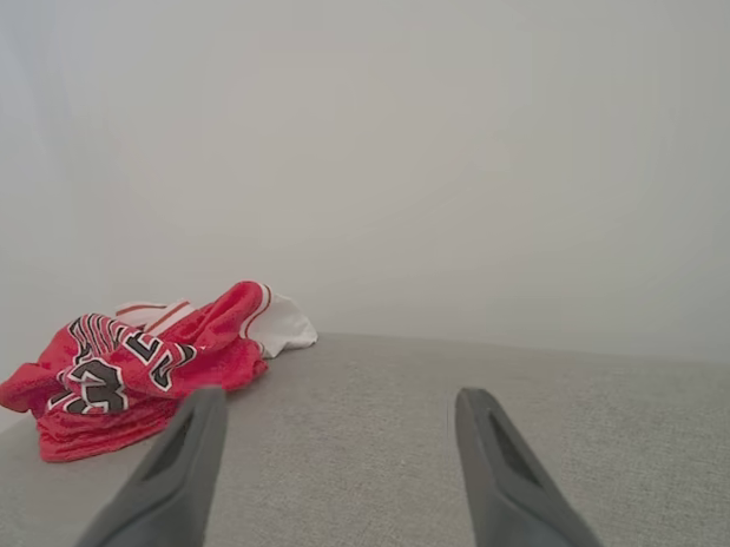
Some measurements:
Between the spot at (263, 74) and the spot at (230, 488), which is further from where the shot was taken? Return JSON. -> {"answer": "spot at (263, 74)"}
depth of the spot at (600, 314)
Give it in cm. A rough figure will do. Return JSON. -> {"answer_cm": 59}
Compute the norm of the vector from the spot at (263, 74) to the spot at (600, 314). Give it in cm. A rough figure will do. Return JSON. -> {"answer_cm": 45}
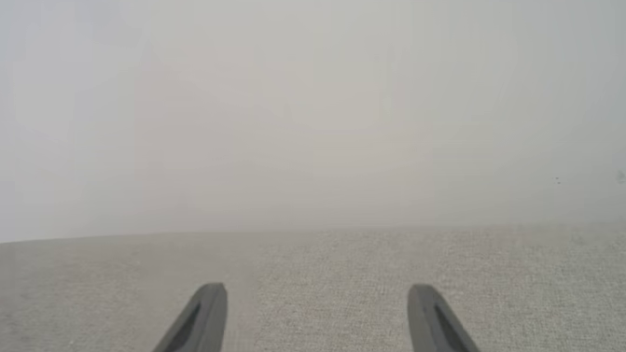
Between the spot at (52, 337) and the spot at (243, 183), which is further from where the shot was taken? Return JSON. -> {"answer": "spot at (243, 183)"}
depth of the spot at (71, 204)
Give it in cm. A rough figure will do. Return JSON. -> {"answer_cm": 70}
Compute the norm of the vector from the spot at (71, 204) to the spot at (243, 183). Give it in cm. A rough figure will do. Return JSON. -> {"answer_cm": 29}
